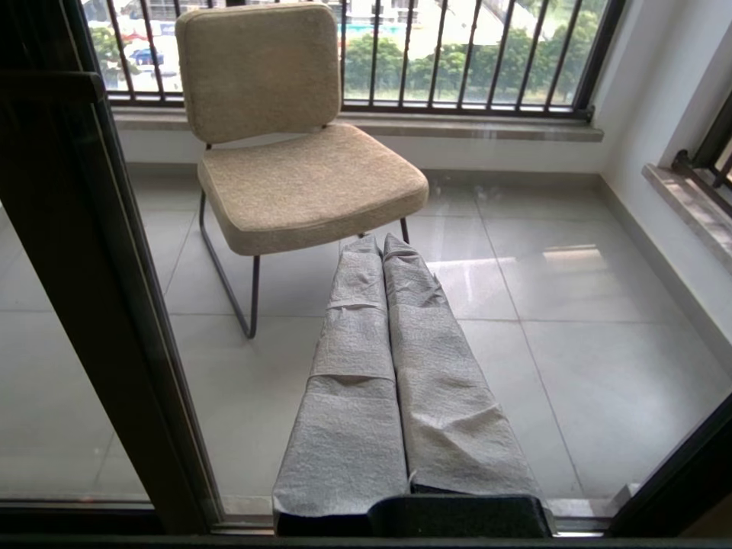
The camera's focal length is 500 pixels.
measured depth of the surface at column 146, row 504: 103.1cm.
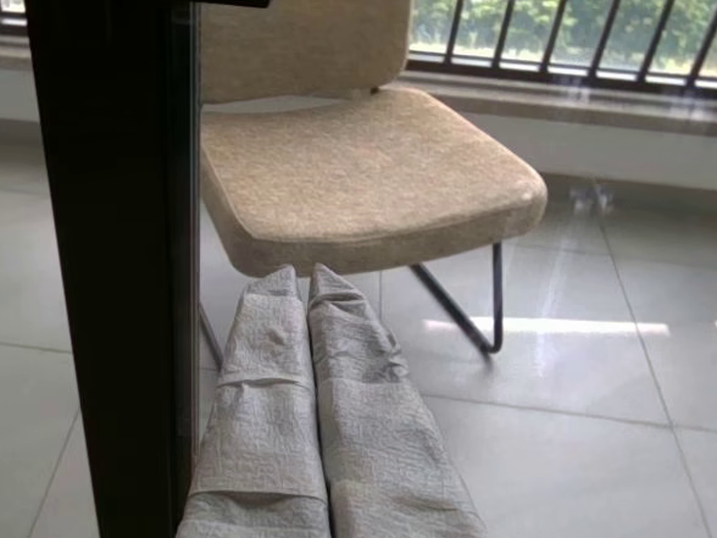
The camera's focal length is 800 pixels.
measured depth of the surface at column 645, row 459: 159.4cm.
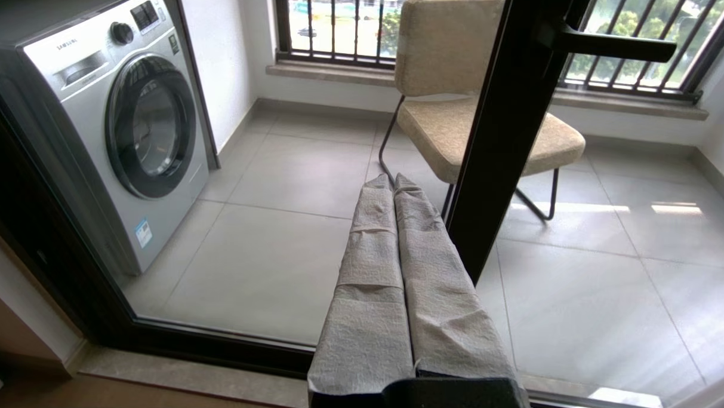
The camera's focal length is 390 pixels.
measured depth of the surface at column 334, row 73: 214.3cm.
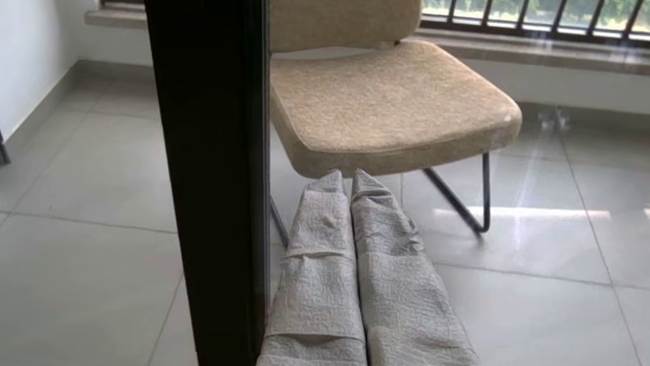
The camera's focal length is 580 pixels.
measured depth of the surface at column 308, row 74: 165.7cm.
